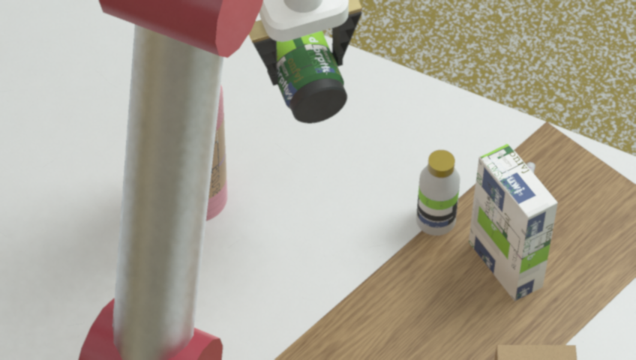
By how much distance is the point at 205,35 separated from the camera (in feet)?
5.42

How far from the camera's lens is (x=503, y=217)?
2.14m

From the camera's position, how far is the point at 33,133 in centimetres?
234.7

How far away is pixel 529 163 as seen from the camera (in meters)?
2.31

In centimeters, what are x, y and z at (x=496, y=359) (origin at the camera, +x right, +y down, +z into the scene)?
(18.8, 18.9, 208.3)

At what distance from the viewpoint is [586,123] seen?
356.6cm

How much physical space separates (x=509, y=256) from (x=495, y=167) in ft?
0.36

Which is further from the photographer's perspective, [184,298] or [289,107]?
[289,107]

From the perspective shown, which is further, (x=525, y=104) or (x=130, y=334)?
(x=525, y=104)

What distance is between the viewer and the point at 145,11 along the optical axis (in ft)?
5.46

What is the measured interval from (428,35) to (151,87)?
6.576 feet

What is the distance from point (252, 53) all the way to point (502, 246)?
1.446 feet

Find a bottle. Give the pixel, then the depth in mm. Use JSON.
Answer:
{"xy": [438, 194], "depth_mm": 2200}

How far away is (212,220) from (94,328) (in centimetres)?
34.8

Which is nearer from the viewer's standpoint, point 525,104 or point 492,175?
point 492,175

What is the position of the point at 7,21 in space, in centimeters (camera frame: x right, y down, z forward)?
(-38.4, -19.6, 245.4)

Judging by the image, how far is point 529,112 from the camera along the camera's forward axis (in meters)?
3.58

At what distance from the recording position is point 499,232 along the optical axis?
2.16 meters
